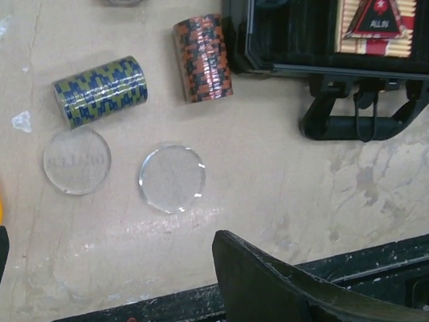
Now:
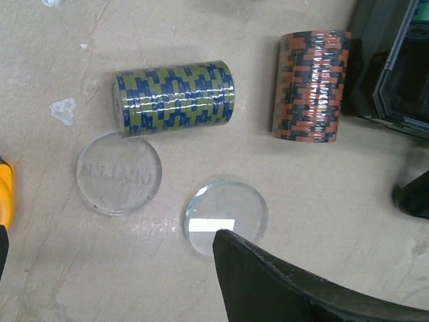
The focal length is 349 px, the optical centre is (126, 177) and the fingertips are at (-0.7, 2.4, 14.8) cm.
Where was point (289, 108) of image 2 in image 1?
[191, 78]
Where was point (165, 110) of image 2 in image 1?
[96, 101]
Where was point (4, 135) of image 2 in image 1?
out of view
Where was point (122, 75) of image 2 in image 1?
[58, 82]
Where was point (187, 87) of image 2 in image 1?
[107, 80]
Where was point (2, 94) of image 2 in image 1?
out of view
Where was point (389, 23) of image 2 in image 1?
[242, 1]
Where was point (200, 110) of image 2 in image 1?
[122, 95]
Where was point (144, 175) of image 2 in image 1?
[98, 157]
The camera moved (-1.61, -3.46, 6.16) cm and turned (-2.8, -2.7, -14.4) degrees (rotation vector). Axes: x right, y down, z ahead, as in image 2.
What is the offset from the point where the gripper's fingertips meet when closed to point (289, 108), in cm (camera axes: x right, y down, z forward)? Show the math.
In image 1: (191, 78)
Lens distortion: small
Without the rotation = (191, 78) rotated by (2.8, 2.7, 14.4) degrees = (235, 80)
Shift in x = 235 - 289 = -54 px
Pixels from centre = 235 - 126 = 109 px
Depth = (focal length * move right - pixels from centre * move ahead) / shift = (349 * (-1.61) - 109 * 6.16) / (-54) = (-561.89 - 671.44) / (-54) = -1233.33 / (-54) = 22.8 cm
Right of the camera = (x - centre x) * depth / focal length = (289 - 126) * 22.8 / 349 = 10.6 cm
Down from the camera = (y - centre y) * depth / focal length = (108 - 177) * 22.8 / 349 = -4.5 cm
Offset = (right, down, depth) - fingertips = (10.6, -4.5, 22.8) - (-0.7, 2.4, 14.8) = (11.3, -6.9, 8.0) cm
Would closing now pinch that exact spot? no
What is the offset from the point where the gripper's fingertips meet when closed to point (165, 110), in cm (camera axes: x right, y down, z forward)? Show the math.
In image 1: (96, 101)
Lens distortion: small
Without the rotation = (96, 101) rotated by (2.8, 2.7, 14.4) degrees = (134, 80)
Shift in x = 134 - 165 = -31 px
Pixels from centre = 134 - 126 = 8 px
Depth = (focal length * move right - pixels from centre * move ahead) / shift = (349 * (-1.61) - 8 * 6.16) / (-31) = (-561.89 - 49.28) / (-31) = -611.17 / (-31) = 19.7 cm
Right of the camera = (x - centre x) * depth / focal length = (165 - 126) * 19.7 / 349 = 2.2 cm
Down from the camera = (y - centre y) * depth / focal length = (110 - 177) * 19.7 / 349 = -3.8 cm
Offset = (right, down, depth) - fingertips = (2.2, -3.8, 19.7) - (-0.7, 2.4, 14.8) = (2.9, -6.2, 4.9) cm
Would closing now pinch that exact spot? no
